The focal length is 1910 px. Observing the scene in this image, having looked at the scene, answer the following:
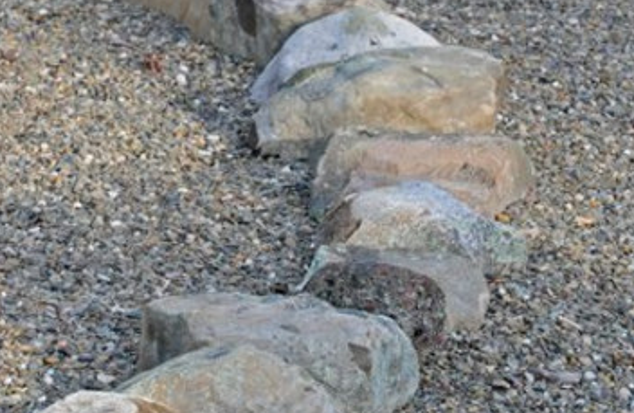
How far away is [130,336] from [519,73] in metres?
2.48

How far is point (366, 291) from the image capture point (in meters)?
5.56

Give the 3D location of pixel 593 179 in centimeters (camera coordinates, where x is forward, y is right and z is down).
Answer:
(673, 98, -10)

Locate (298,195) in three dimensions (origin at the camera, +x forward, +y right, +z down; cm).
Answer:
(665, -7, -4)

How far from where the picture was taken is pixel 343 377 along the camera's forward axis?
5.17 meters

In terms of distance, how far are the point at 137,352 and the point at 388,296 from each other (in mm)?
744

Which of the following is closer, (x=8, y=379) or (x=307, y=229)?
(x=8, y=379)

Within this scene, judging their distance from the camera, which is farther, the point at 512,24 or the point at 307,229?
the point at 512,24

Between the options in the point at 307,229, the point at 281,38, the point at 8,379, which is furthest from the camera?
the point at 281,38

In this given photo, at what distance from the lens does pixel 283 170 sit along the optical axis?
6.85 meters

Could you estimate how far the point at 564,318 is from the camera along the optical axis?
5773 millimetres

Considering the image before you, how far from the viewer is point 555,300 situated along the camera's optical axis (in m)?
5.89

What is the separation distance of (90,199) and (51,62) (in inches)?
51.1

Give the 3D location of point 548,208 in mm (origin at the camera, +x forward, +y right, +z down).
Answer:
(6533, 795, 6)

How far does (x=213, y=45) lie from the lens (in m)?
7.94

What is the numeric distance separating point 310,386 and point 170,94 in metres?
2.66

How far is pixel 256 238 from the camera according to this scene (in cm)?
632

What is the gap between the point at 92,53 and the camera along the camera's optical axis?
7.79 metres

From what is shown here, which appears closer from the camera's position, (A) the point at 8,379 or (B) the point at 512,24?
(A) the point at 8,379

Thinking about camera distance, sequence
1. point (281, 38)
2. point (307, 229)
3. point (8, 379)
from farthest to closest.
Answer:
point (281, 38)
point (307, 229)
point (8, 379)

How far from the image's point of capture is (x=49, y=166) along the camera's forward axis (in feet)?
22.4

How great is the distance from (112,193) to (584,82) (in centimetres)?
201

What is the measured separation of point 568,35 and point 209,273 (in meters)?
2.46
